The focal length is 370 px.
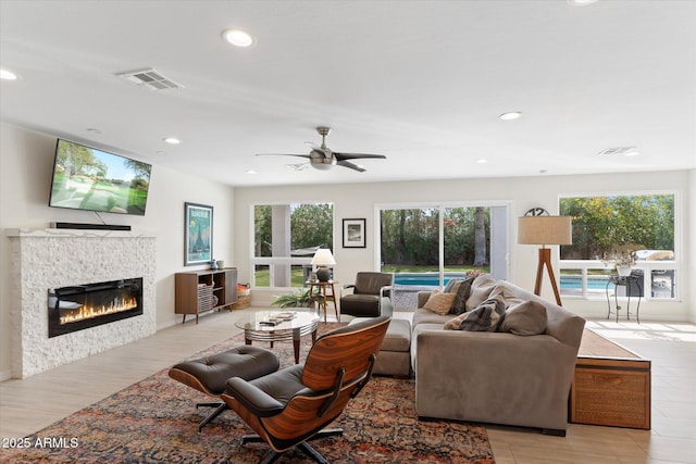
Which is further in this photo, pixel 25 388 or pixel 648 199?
pixel 648 199

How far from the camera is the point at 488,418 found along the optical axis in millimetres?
2619

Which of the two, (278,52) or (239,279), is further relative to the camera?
(239,279)

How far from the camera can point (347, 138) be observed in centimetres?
412

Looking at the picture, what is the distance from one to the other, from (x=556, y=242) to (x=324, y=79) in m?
2.61

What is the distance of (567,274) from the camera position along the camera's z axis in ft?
21.9

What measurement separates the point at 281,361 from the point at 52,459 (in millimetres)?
2136

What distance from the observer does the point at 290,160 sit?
5246 mm

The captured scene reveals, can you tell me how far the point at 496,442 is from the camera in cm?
248

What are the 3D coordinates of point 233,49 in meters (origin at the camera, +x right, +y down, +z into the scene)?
(-0.67, -1.07, 2.20)

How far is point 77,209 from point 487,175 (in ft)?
19.8

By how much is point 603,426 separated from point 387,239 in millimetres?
5019

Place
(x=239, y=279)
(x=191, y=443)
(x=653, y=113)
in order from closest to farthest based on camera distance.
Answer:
1. (x=191, y=443)
2. (x=653, y=113)
3. (x=239, y=279)

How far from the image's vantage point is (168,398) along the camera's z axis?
317cm

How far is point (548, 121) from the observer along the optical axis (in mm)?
3539

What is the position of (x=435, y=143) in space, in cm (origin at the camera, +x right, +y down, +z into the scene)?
(103, -103, 438)

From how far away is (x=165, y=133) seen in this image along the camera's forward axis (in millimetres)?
3947

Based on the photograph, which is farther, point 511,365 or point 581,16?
point 511,365

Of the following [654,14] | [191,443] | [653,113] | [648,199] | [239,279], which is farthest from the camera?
[239,279]

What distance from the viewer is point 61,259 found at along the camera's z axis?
13.5 ft

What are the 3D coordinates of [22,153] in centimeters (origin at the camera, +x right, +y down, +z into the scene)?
(-334, -80, 383)

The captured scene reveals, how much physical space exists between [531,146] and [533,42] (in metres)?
2.63

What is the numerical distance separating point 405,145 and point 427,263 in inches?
135
